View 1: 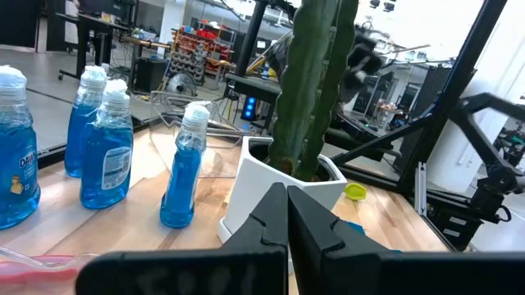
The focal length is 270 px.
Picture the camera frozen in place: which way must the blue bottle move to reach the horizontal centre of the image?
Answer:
right
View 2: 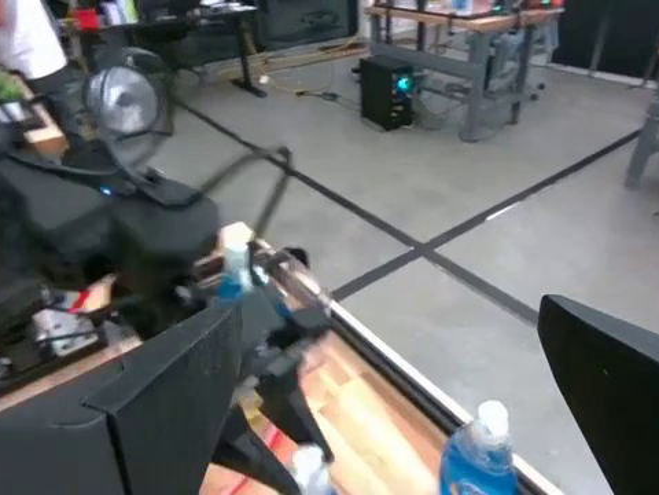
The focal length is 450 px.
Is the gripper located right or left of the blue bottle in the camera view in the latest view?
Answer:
left
